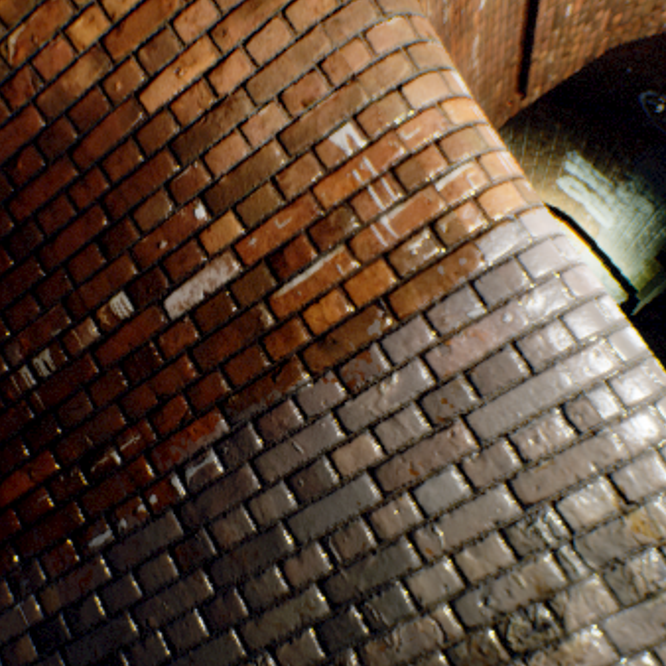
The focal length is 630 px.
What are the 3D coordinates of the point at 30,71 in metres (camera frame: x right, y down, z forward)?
(-0.93, -0.80, 1.88)

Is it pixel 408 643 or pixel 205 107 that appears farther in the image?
pixel 205 107

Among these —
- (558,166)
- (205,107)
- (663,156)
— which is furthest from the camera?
(558,166)

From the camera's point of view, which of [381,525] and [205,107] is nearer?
[381,525]

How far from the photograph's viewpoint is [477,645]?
1.56m

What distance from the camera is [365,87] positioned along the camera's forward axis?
5.95 feet

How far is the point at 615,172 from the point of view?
528 inches

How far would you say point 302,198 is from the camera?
1.81m

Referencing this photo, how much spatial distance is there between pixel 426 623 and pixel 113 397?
3.54 ft

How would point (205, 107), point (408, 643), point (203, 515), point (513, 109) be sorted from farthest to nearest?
point (513, 109)
point (205, 107)
point (203, 515)
point (408, 643)

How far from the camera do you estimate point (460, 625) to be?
158cm

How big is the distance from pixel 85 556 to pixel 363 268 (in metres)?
1.19

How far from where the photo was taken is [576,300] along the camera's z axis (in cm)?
168

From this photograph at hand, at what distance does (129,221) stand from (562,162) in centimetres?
1424

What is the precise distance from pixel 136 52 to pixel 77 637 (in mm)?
1769

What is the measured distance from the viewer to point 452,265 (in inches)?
67.8

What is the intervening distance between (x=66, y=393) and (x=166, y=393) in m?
0.35

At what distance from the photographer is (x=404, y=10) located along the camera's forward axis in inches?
74.3

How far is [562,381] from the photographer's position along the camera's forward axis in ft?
5.35

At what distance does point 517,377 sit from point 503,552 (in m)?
0.43

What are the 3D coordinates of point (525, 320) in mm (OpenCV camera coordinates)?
(459, -24, 1668)

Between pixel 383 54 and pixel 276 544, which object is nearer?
pixel 276 544

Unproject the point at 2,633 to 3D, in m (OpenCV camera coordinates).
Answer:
(-1.05, 0.96, 1.80)
